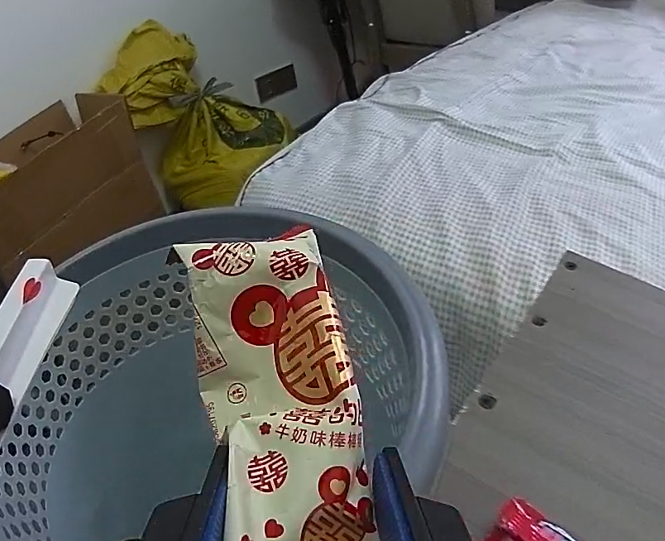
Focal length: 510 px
In the real scene, the wooden table at (621, 409) and the red wrapper at (543, 538) are separated by 3.2 inches, point to point.
Seen from the camera, the red wrapper at (543, 538) lies at a depth of 5.8 inches.
The estimated distance from the white box at (17, 339) to point (538, 208) is 17.2 inches.
The distance of point (155, 314) from point (238, 88) is about 52.0 inches.
From the lens, point (238, 88) is about 59.4 inches away.
The camera depth at the wooden table at (621, 409) is 7.7 inches.
